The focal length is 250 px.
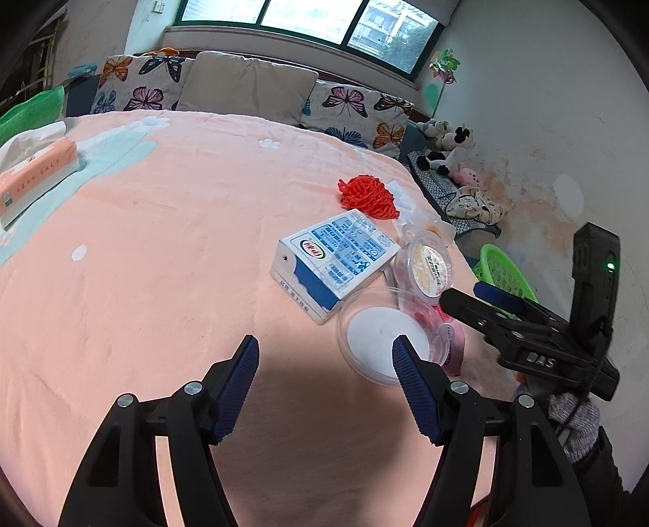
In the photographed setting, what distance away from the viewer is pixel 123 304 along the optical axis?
0.473ft

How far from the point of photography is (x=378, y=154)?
1.769 feet

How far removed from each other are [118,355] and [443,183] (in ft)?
4.512

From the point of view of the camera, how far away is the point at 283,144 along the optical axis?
0.407 metres

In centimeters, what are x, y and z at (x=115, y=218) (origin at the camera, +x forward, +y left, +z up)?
(18.5, 21.3, 5.9)

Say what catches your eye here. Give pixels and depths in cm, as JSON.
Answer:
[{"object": "tabletop", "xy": [162, 243], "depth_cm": 19.2}, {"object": "cup", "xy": [379, 335], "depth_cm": 21.0}]

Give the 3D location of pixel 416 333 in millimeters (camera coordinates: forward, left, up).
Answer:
(222, -88, -55)

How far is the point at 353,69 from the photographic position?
4.583ft

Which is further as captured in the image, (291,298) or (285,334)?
(291,298)

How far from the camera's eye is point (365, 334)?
20.6 centimetres

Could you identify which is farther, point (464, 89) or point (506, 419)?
point (464, 89)

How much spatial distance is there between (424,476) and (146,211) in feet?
1.157

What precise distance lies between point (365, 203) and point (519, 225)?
3.452 ft

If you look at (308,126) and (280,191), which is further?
(308,126)

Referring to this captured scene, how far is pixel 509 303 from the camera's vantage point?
196mm

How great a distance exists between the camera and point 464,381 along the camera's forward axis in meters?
0.211

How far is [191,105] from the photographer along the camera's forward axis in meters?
0.790

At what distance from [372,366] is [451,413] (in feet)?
0.405
